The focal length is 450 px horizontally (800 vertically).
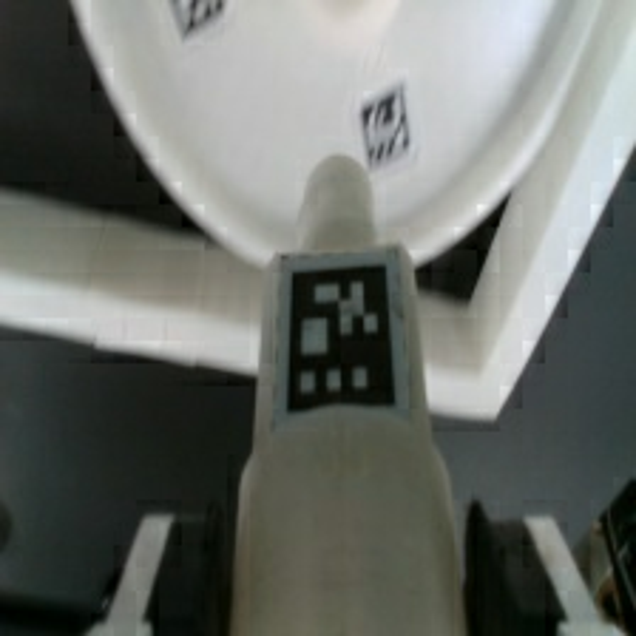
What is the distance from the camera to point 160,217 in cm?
23.8

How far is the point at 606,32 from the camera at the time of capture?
0.170 meters

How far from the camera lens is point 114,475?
349 millimetres

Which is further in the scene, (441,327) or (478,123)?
(441,327)

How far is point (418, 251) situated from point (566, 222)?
2.64 inches

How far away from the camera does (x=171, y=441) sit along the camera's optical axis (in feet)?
1.080

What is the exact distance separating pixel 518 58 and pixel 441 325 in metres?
0.092

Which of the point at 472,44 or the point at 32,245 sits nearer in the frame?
the point at 472,44

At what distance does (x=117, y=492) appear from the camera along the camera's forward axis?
36.0cm

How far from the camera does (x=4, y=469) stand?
346 millimetres

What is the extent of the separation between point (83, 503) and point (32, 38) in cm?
24.4

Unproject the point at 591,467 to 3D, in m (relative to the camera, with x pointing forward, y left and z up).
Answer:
(0.346, -0.207, -0.067)

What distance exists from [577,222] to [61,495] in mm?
377

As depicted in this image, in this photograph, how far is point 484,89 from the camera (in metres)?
0.200

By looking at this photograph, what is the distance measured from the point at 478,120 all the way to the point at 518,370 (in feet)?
0.280

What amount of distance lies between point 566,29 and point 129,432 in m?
0.299

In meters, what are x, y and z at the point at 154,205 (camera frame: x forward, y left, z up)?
(0.234, 0.087, 0.031)

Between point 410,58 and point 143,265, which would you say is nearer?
point 410,58

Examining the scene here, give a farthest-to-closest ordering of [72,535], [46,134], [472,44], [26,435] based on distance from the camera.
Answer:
[72,535]
[26,435]
[46,134]
[472,44]

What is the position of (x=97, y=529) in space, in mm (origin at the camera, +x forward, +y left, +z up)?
(388, 193, -105)

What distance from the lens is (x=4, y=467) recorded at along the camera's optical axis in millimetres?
343

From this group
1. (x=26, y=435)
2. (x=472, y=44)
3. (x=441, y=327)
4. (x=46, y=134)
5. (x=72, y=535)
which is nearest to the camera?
(x=472, y=44)

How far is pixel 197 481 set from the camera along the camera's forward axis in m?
0.353
